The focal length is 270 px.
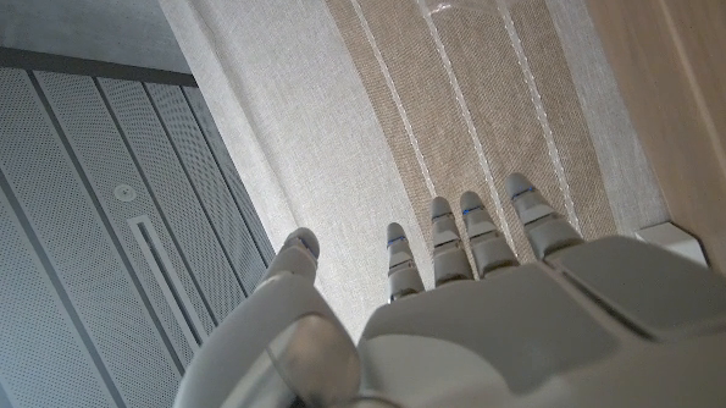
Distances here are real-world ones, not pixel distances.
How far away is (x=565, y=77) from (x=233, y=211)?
135.9 cm

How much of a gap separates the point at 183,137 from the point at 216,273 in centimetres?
64.3

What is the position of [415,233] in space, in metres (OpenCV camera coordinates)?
(0.111, 0.058, 0.565)

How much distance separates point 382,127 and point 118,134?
1.226m

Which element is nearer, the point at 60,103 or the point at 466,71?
the point at 466,71

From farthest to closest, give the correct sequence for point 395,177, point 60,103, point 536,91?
point 60,103, point 395,177, point 536,91

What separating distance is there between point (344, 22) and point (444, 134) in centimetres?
28.7

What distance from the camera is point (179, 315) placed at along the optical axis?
102.0 centimetres

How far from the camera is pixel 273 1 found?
2.017 feet

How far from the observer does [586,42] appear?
1.359ft

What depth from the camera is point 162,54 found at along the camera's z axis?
1339 millimetres

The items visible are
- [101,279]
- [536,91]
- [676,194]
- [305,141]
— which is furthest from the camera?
[101,279]

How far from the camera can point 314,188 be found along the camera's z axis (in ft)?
2.151

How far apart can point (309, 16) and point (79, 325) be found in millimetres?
1074

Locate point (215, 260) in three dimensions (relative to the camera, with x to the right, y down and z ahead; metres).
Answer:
(-0.654, 0.233, 1.199)

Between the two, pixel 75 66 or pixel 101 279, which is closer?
pixel 101 279

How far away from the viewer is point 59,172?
3.215ft

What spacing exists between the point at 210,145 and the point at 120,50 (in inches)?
18.83

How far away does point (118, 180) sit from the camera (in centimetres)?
109.1

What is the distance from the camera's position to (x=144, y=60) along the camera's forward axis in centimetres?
132.2

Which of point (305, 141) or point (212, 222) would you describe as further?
point (212, 222)

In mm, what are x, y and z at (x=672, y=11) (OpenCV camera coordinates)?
(284, -161, 252)

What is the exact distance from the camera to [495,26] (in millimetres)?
454
